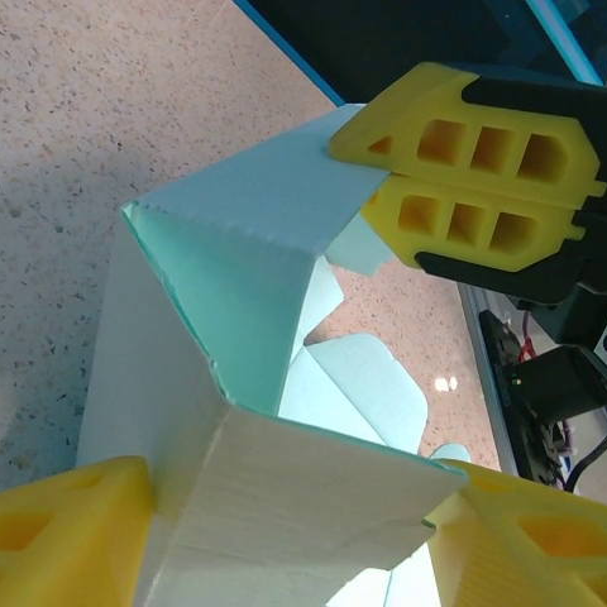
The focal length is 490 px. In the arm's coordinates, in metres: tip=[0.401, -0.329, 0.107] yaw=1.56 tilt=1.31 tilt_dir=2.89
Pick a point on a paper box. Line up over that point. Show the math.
Paper box: at (242, 240)
Spot straight below the gripper: (77, 576)
Offset right in the picture ≈ -0.030 m (measured in the arm's xy plane; from this camera angle, the point appears right of the landing spot)
Offset up in the picture ≈ 0.028 m
Picture right, in the arm's axes = (cos(yaw), sin(yaw)) = (cos(1.56), sin(1.56)) = (0.011, 1.000)
Picture up, in the arm's axes = (-sin(yaw), cos(yaw)) = (-1.000, 0.011)
Move = offset right * picture right + offset up * picture up = -0.030 * (0.011, 1.000) + 0.028 * (-1.000, 0.011) = (-0.028, -0.030) m
Goal = tip + move = (0.401, -0.329) + (-0.028, -0.030) = (0.373, -0.359) m
Distance to move = sqrt((-0.028)^2 + (-0.030)^2) = 0.041 m
Lined up already (within 0.02 m)? 0.041 >= 0.02, so no
